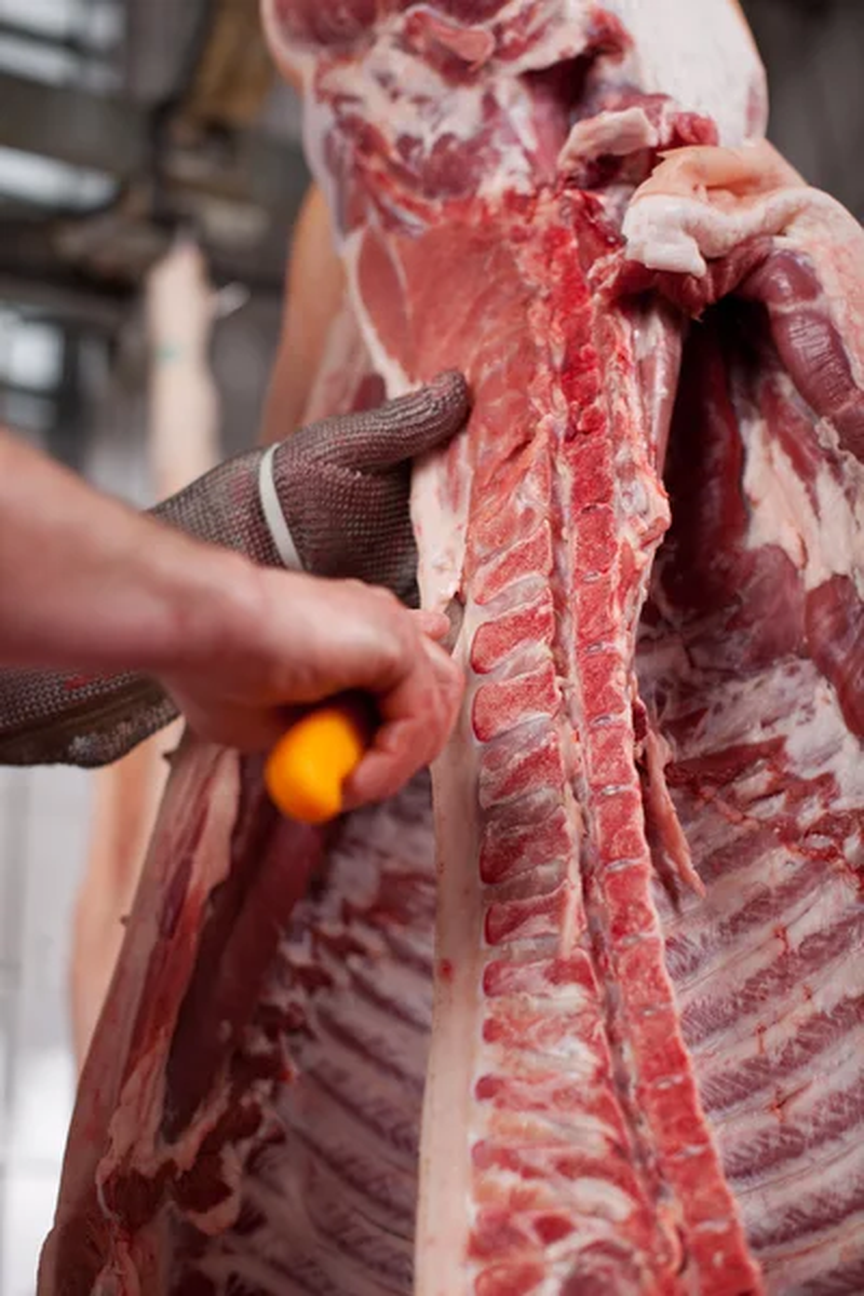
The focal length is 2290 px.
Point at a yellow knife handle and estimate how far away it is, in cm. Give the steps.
Pixel: (318, 761)
Opposite edges: (284, 813), (357, 700)
Span in pixels = √((357 − 284)² + (813 − 700)²) = 135 px
Physical span ≈ 6.5 cm
Distance from the camera = focal length × physical span ÷ span in pixels = 2290 × 6.5 ÷ 135 = 110.3 cm
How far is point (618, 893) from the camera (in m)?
1.254
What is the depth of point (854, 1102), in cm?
134.4
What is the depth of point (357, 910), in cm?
153.8
